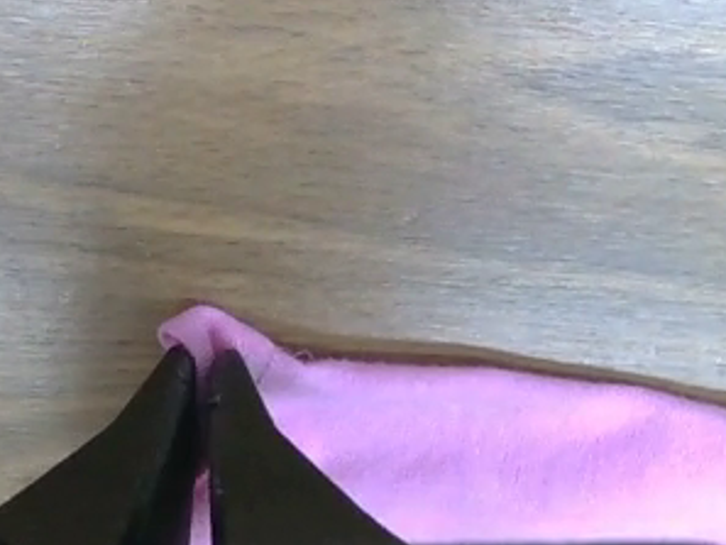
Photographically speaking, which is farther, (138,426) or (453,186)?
(453,186)

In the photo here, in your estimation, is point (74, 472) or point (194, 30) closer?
point (74, 472)

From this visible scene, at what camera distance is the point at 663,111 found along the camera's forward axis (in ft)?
0.484

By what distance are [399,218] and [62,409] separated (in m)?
0.062

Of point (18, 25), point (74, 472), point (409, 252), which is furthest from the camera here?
point (409, 252)

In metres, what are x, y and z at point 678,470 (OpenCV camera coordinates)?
(0.052, 0.033, 0.167)

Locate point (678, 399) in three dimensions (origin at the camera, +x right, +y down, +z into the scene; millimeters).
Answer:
(51, 21, 164)

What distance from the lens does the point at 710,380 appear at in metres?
0.165

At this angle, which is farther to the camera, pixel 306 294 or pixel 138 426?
pixel 306 294

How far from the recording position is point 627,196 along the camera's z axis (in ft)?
0.497

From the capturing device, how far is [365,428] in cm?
15.7

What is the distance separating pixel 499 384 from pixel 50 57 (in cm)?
8.6

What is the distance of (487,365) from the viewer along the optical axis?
0.520ft

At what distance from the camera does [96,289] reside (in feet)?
0.475

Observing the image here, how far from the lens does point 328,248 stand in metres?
0.148

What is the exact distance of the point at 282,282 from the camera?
149mm

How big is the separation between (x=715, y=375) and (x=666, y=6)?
61mm

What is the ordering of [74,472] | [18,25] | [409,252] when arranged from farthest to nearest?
1. [409,252]
2. [18,25]
3. [74,472]

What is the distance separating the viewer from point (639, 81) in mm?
145

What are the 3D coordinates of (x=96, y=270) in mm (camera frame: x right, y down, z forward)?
(-41, 0, 144)

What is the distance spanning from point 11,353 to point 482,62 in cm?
8.5
